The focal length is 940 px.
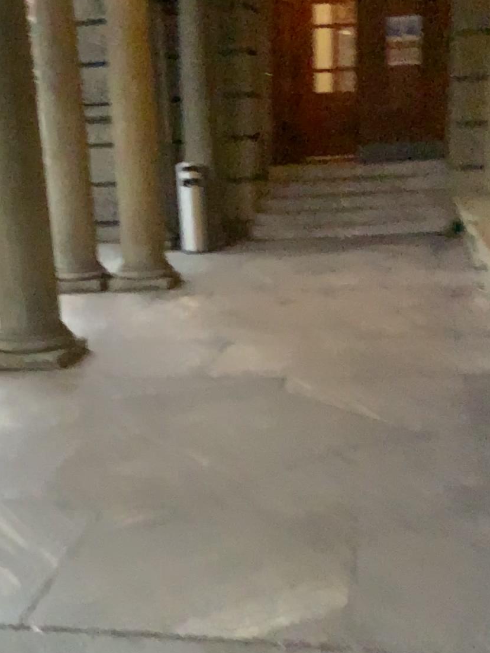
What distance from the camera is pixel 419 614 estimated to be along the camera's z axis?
2754mm

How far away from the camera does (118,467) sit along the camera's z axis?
4020 mm

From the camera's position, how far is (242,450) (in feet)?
13.6

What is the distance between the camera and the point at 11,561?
3.18 metres

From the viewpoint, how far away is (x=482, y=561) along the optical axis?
306 centimetres

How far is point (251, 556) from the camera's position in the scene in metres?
3.16

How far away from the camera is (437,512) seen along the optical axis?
344 cm

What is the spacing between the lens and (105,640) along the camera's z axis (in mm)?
2661

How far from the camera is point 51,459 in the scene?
415 cm
